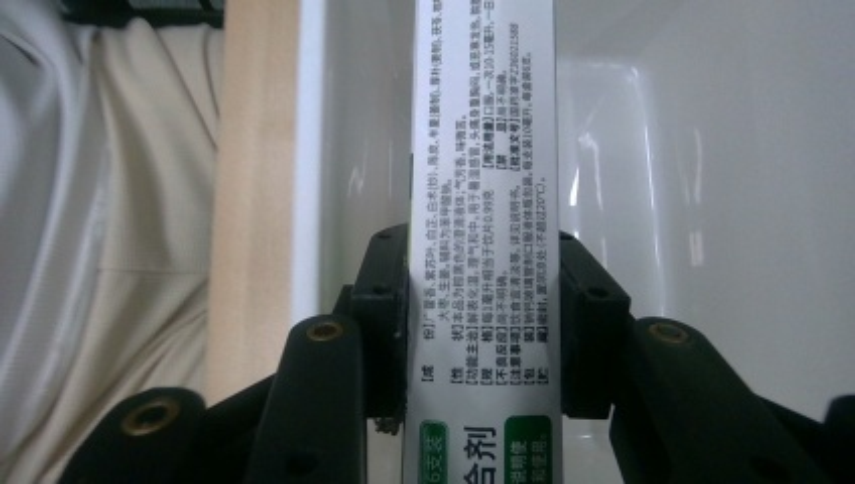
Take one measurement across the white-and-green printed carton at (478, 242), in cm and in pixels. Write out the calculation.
Real size ≈ 2.9 cm
Opposite edges: (408, 242), (557, 242)
Size in pixels = 557 - 408 = 149 px
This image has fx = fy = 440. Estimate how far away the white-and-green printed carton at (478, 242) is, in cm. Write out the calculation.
Distance from the camera = focal length · real size / size in pixels = 440 · 2.9 / 149 = 8.6 cm
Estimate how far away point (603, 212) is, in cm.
24.9
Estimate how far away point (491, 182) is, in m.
0.088
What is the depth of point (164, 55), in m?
0.308
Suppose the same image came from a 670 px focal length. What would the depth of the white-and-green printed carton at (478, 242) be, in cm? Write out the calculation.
Distance from the camera = focal length · real size / size in pixels = 670 · 2.9 / 149 = 13.0 cm
